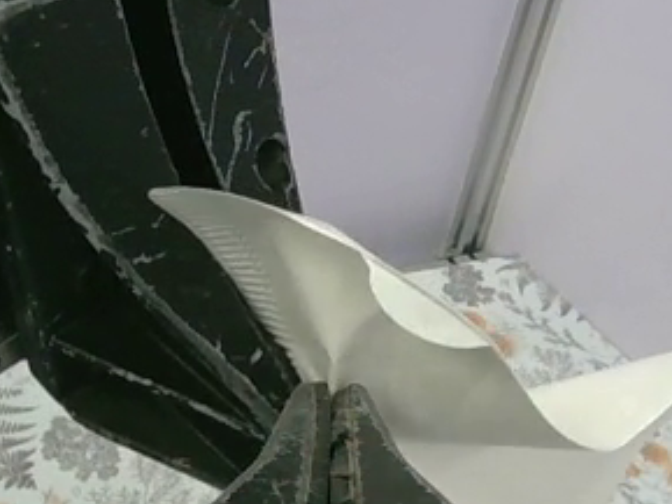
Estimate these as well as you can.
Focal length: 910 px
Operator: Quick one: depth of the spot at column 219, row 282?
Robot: Approx. 15.7 centimetres.
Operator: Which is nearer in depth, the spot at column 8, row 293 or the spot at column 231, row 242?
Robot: The spot at column 231, row 242.
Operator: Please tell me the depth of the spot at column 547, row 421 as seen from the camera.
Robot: Approx. 14.9 centimetres.
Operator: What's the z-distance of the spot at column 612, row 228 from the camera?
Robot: Approx. 89.7 centimetres.
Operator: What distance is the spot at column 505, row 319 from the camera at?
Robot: Approx. 92.1 centimetres.
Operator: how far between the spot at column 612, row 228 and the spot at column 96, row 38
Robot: Approx. 82.2 centimetres.
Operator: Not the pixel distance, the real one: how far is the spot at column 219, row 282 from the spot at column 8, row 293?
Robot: Approx. 5.5 centimetres.
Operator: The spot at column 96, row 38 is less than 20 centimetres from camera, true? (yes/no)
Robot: Yes.
